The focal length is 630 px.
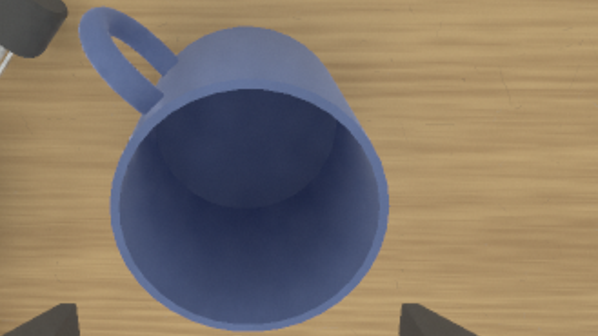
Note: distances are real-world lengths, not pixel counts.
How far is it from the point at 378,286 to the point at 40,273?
174 millimetres

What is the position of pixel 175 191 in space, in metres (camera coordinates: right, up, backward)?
(-0.056, -0.011, -0.281)

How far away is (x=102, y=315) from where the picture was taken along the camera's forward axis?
32.3 cm

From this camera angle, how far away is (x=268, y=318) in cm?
21.8

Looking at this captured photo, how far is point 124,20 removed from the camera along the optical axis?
233mm

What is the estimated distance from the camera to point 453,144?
0.305 metres

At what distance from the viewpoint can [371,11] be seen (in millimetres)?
280

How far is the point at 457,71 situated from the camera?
0.293 m

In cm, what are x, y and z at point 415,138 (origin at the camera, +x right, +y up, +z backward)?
(5.3, 1.3, -30.3)

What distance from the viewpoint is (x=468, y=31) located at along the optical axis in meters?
0.287

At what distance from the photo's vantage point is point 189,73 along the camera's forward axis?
21.0 centimetres

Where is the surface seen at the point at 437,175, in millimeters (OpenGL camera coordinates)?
(64, -4, -310)

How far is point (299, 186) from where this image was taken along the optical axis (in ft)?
0.990

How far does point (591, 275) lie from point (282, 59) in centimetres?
21.3
